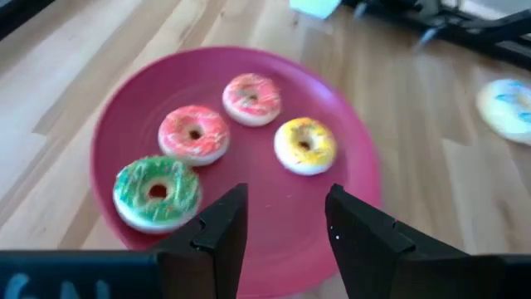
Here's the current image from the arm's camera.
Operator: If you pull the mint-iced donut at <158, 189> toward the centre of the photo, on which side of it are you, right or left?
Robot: Right
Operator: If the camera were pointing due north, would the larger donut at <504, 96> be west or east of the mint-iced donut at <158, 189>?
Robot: East
